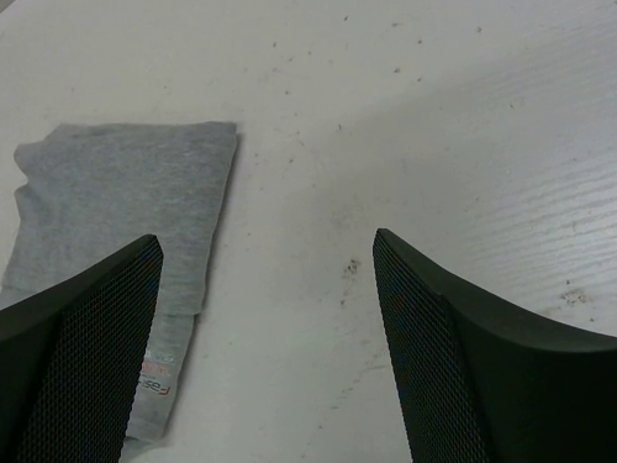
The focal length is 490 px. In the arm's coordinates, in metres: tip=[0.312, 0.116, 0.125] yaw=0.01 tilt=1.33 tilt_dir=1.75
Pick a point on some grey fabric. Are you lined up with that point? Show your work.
Grey fabric: pixel (120, 199)
Where the gripper would land if it went straight down: (400, 292)
Gap right in the image ≈ -0.180 m
Gap up in the image ≈ 0.078 m
Image right, in the arm's axes = (cos(yaw), sin(yaw)) = (cos(0.01), sin(0.01)) = (1.000, 0.010)
Image up, in the arm's axes = (-sin(yaw), cos(yaw)) = (-0.010, 1.000)
Move = gap right × image right + gap up × image up = -0.180 × (1.000, 0.010) + 0.078 × (-0.010, 1.000) = (-0.181, 0.076) m
New position = tip + move = (0.312, 0.116) + (-0.181, 0.076) = (0.131, 0.192) m
Distance to move = √((-0.181)² + 0.076²) = 0.196 m
Lined up (within 0.02 m)? 0.196 ≥ 0.02, so no
